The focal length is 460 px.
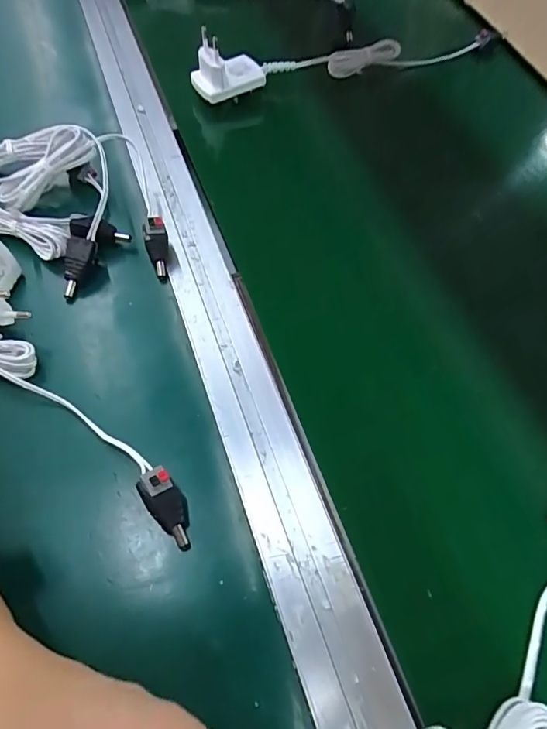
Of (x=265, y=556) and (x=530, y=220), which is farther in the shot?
(x=530, y=220)

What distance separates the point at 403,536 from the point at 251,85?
2.700 ft

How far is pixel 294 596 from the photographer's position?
0.219 meters

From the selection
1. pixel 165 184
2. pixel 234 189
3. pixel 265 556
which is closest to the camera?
pixel 265 556

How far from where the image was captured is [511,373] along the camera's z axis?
2.667 feet

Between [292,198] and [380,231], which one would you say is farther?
[380,231]

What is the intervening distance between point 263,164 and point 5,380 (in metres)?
0.371

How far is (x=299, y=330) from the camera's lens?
77.9cm

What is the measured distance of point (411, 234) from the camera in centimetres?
69.3

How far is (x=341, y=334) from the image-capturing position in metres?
0.798

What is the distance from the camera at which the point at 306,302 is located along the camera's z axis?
29.35 inches

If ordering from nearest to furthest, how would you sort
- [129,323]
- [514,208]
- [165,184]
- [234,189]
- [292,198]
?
[129,323] < [165,184] < [234,189] < [292,198] < [514,208]

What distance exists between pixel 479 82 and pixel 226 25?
312 millimetres

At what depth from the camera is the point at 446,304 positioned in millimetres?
765

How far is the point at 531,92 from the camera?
55.8 centimetres

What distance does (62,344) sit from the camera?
283 millimetres

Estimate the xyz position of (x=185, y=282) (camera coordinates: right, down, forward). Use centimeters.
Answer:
(-5.8, -5.4, 30.7)

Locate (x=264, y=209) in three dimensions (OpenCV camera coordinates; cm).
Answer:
(-1.1, -19.6, 58.3)

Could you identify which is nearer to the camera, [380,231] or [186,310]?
[186,310]

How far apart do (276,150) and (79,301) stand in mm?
308

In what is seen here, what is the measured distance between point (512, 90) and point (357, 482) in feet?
2.223

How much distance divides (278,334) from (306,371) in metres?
0.092

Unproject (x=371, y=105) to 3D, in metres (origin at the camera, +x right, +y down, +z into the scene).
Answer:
(0.109, -0.289, 0.516)
